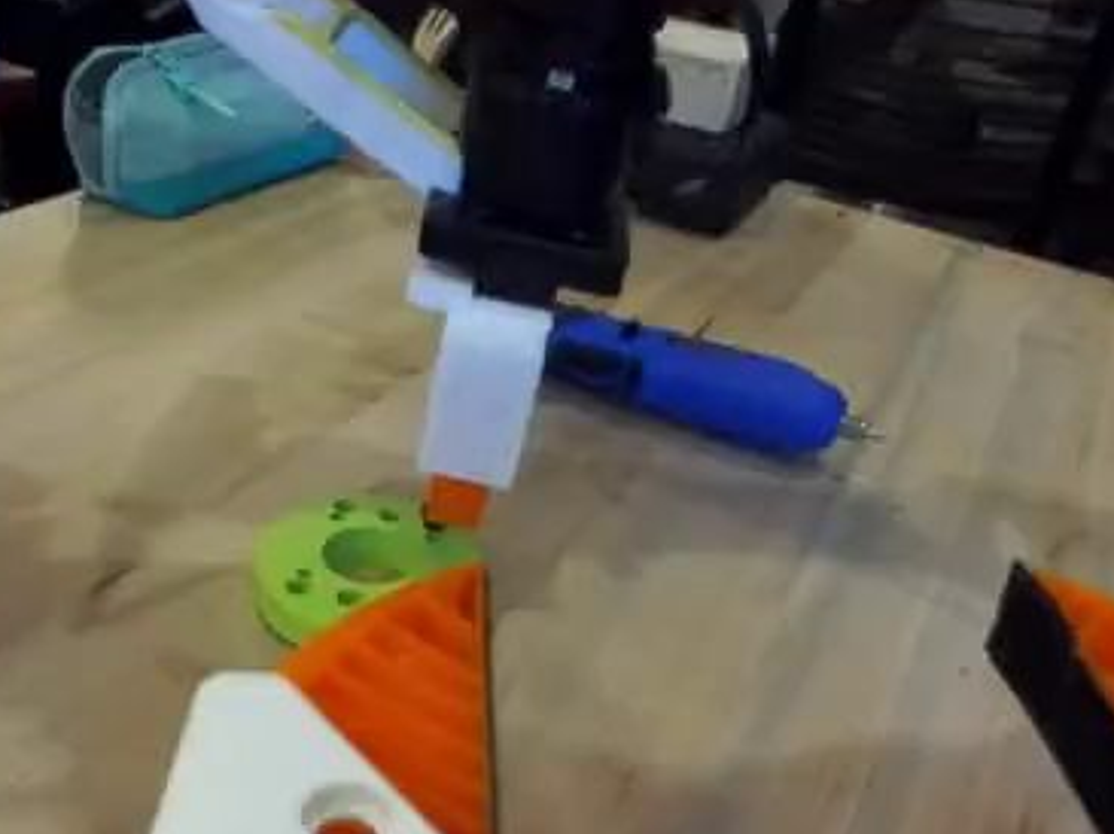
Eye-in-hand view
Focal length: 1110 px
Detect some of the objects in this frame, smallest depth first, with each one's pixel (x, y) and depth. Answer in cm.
green plastic disc: [318, 567]; 41.5 cm
blue glue gun: [768, 406]; 55.0 cm
teal pencil case: [178, 126]; 71.7 cm

